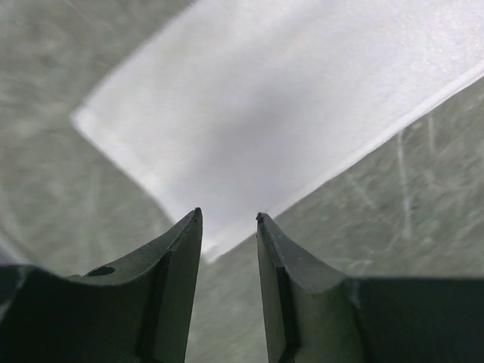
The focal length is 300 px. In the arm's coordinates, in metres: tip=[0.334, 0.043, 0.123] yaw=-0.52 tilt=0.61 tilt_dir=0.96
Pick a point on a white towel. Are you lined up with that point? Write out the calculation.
White towel: pixel (254, 98)
Going straight down, the gripper lands at: (227, 169)
Offset right in the picture: about 0.021 m
Offset up in the picture: about 0.059 m
Picture right, in the arm's axes = (cos(yaw), sin(yaw)) = (cos(-0.52), sin(-0.52)) = (0.868, -0.497)
Picture up, in the arm's axes = (-sin(yaw), cos(yaw)) = (0.497, 0.868)
Move = offset right * picture right + offset up * picture up = 0.021 * (0.868, -0.497) + 0.059 * (0.497, 0.868) = (0.048, 0.041) m
Goal = tip + move = (0.334, 0.043) + (0.048, 0.041) = (0.382, 0.084) m
Length of the move = sqrt(0.048^2 + 0.041^2) = 0.063 m
Lined up (within 0.02 m)? 0.063 >= 0.02, so no
